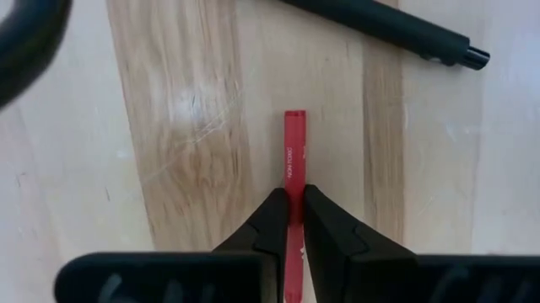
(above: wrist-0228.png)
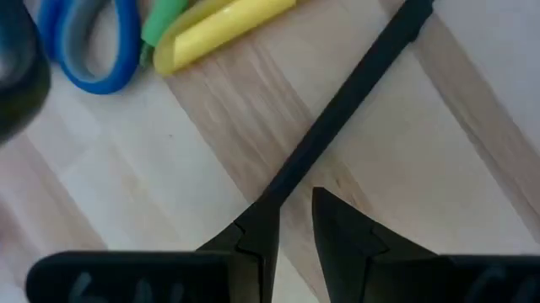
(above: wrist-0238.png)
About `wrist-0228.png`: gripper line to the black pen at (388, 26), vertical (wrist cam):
6.3cm up
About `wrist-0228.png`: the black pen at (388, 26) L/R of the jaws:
right
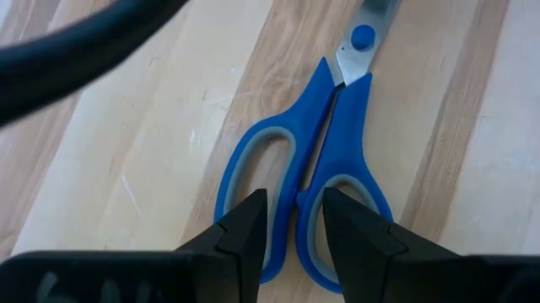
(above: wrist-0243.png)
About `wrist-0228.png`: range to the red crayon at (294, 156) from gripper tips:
2.6cm
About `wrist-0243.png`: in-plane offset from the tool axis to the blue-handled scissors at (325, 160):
1.3cm right and 1.3cm up
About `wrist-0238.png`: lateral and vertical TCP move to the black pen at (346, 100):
1.9cm right and 3.9cm up
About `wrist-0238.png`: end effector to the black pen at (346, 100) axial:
1.0cm
